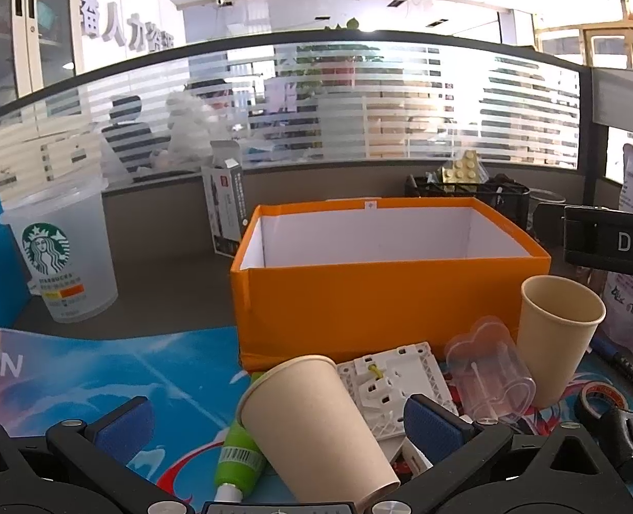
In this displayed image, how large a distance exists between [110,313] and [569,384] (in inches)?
21.41

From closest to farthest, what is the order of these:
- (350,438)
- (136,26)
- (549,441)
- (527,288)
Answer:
1. (549,441)
2. (350,438)
3. (527,288)
4. (136,26)

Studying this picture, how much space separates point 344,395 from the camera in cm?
21.7

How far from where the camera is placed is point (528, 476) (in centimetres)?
6.0

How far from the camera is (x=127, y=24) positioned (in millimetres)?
2433

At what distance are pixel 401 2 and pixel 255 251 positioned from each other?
5427mm

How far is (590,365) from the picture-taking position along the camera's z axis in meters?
0.306

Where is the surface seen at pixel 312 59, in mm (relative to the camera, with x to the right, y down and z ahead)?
(-1, -306, 534)

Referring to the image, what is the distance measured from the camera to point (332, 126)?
57.7 centimetres

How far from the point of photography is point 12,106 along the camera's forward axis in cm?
49.1

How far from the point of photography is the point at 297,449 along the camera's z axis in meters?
0.190

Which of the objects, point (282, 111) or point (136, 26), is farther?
point (136, 26)

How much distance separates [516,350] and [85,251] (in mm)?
484

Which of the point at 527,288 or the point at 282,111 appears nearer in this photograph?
the point at 527,288

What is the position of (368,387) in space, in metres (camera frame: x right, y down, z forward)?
(0.040, 0.096, 0.270)

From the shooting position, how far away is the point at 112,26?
2168 millimetres

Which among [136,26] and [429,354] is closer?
[429,354]

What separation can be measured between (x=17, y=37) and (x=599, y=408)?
1466 mm

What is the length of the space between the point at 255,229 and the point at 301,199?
20.5 cm

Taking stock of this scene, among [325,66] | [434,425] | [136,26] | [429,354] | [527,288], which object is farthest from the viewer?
[136,26]

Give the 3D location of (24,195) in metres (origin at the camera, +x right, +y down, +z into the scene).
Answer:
(-0.541, -0.136, 0.561)

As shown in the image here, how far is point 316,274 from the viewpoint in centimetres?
29.8

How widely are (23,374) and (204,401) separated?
0.233 meters
